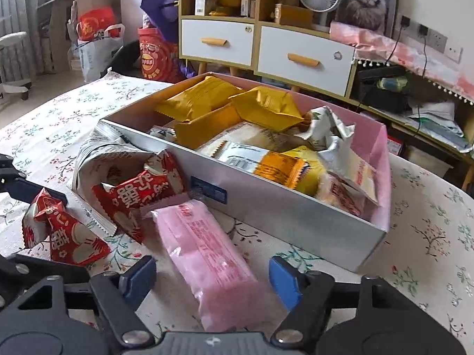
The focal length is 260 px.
Input: How wide does the hand have to open to take the pink packet located at (210, 263)? Answer in m.
Output: Approx. 0.031 metres
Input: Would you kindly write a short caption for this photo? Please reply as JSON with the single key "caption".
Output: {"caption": "A pink and white box of wrapped packets on a floral cloth, with red and pink packets beside it"}
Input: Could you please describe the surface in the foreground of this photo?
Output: It is a surface covered with a white cloth that has a small floral pattern.
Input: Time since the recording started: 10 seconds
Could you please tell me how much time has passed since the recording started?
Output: 10 seconds have passed since the recording started.
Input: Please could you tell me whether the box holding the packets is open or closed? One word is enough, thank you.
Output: Open
